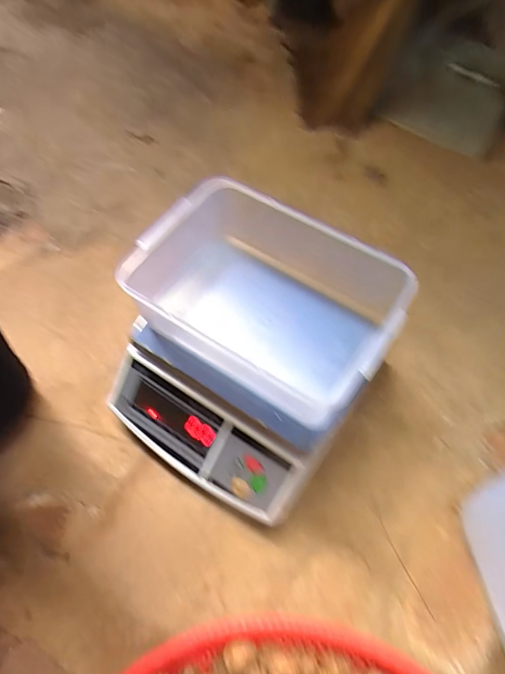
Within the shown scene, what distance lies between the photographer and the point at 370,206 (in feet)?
2.35

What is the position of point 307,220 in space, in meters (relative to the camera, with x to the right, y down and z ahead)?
(0.062, -0.125, 0.442)

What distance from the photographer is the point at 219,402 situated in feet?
1.47

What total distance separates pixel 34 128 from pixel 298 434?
0.82 m

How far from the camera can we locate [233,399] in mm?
442

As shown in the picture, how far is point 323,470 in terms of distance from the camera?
49.0cm

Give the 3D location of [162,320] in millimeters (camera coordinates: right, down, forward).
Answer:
(-106, -16, 466)

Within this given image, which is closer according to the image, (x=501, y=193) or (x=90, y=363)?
(x=90, y=363)

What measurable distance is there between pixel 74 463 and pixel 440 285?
61.5cm

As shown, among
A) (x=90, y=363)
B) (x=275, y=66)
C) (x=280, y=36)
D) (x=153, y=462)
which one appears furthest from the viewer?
(x=280, y=36)

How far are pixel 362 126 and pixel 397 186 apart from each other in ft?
0.87

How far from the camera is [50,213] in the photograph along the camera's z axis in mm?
748

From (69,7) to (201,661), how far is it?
1372 mm

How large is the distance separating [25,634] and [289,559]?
319 millimetres

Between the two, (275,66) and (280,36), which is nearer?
(275,66)

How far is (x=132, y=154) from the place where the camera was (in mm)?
804

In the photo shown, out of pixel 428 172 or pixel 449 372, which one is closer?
pixel 449 372

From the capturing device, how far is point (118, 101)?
2.863 feet

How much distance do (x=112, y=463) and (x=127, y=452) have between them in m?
0.02

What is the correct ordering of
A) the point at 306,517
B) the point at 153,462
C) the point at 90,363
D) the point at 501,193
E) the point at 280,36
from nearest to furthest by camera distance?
the point at 306,517, the point at 153,462, the point at 90,363, the point at 501,193, the point at 280,36

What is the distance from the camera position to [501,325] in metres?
0.60

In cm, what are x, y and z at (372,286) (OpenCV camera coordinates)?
(13.7, -5.4, 44.5)

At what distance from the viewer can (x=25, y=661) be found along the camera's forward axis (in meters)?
0.42
